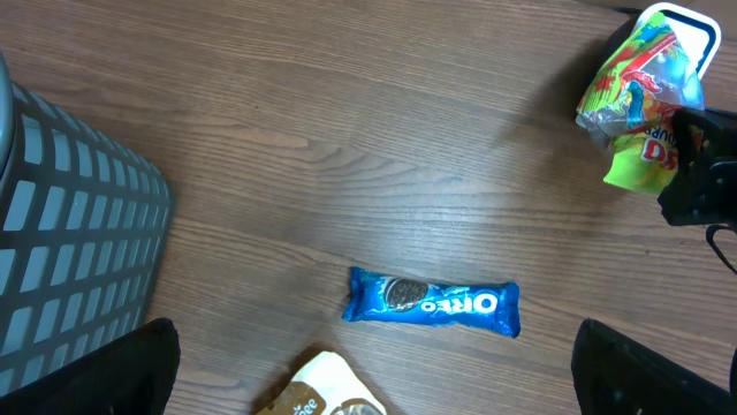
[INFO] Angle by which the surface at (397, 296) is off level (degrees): 18 deg
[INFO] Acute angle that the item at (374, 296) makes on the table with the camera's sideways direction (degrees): 6 deg
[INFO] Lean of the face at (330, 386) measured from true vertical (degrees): 75 deg
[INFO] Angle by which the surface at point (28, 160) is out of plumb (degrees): 8 deg
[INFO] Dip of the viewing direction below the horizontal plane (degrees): 85 deg
